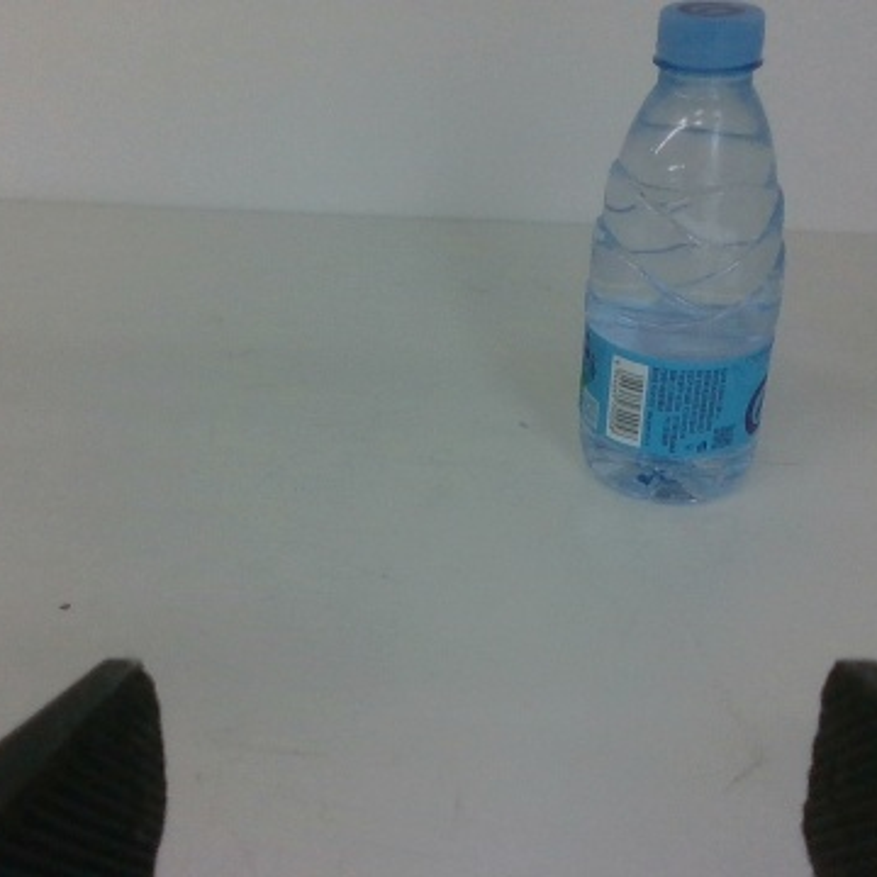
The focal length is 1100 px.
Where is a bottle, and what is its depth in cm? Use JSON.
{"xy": [685, 247], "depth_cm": 33.5}
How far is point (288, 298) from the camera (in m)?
0.55
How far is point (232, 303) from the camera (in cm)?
54.0
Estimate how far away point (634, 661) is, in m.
0.33
